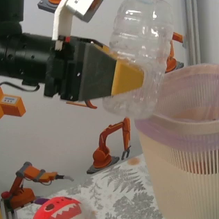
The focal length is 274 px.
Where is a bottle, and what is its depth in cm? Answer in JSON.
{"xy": [140, 51], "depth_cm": 29.7}
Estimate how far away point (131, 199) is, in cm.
71.1
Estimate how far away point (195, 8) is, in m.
0.870
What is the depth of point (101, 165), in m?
0.938
